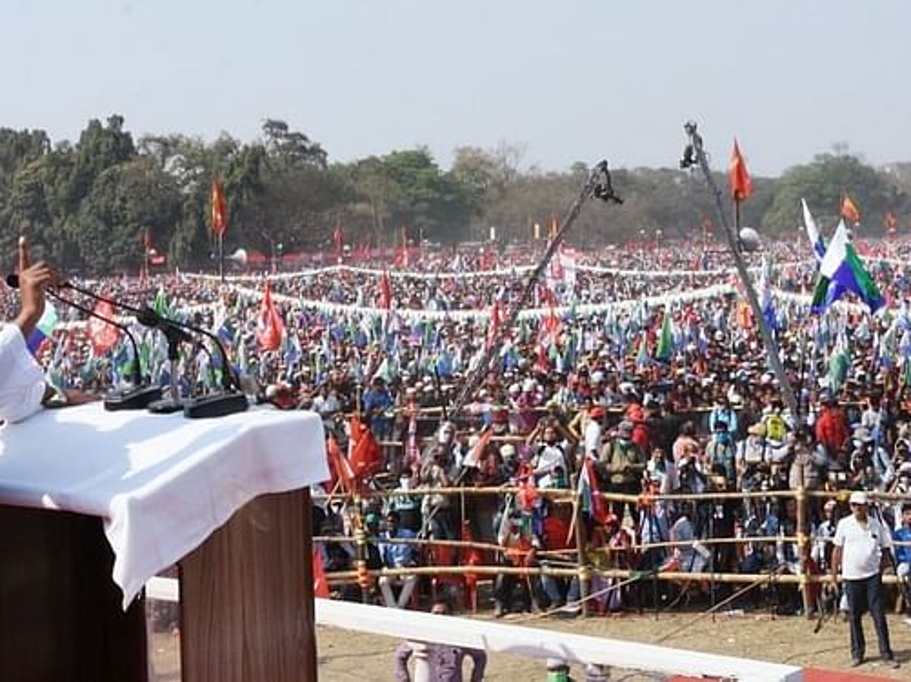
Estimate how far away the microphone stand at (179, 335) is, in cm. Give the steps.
Edge pixels: (147, 305), (198, 418)
Actual size ≈ 23.0 cm
Size in the image = √((198 - 147)² + (418 - 305)²) = 124 px
Focal length ≈ 1390 px
Depth = focal length × actual size / size in the image = 1390 × 23.0 / 124 = 257.8 cm
